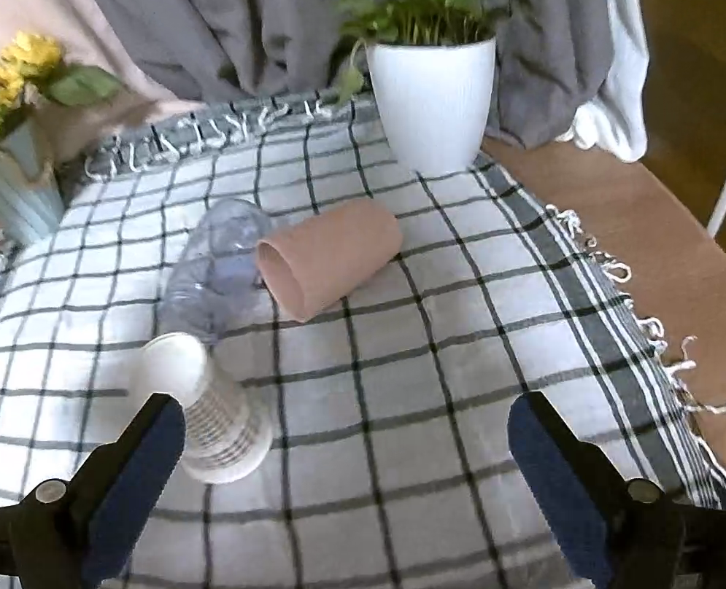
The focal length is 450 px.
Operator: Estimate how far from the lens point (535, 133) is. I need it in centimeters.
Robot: From the lens, point (535, 133) is about 50.9 centimeters away.
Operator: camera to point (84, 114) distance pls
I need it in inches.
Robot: The estimated depth of point (84, 114) from the camera is 20.9 inches.
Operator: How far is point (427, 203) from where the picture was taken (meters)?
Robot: The z-distance from the camera to point (427, 203) is 0.460 meters.
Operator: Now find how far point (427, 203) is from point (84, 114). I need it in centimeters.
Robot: Straight-line distance, point (84, 114) to point (427, 203): 51.2 centimeters.
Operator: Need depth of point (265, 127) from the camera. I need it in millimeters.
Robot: The depth of point (265, 127) is 592 millimeters.
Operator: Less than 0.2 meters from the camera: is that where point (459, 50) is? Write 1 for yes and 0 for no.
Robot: 0
